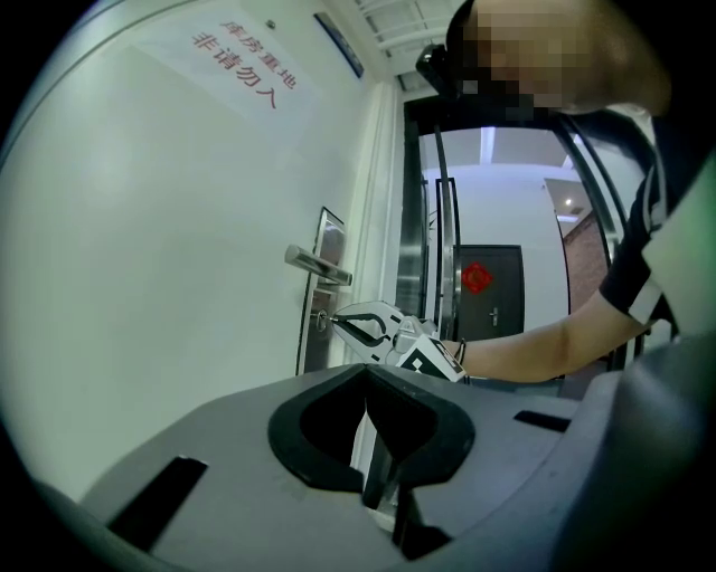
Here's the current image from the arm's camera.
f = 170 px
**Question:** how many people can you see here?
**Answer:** there's one person in view.

**Question:** how much further is the surface at (314, 291) than the surface at (239, 253) from the cam
I need it in cm.
**Answer:** about 10.7cm

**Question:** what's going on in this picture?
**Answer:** someone in a dark short-sleeved top is holding a gripper tool up to the lock of a pale door, with a hallway behind them.

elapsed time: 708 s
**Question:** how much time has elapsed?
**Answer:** 708 seconds have elapsed.

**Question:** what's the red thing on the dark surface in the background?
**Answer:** it's a red decoration hung on a dark door.

